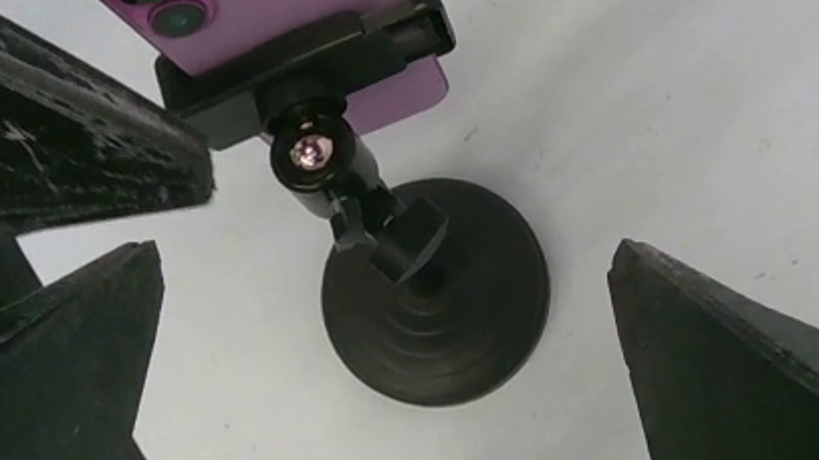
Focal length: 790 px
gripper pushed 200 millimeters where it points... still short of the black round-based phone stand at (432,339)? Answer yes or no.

No

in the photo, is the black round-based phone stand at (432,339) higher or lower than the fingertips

In the photo, the black round-based phone stand at (432,339) appears lower than the fingertips.

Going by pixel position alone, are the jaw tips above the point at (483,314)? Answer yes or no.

Yes.

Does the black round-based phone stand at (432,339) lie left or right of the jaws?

Going by the photo, right.

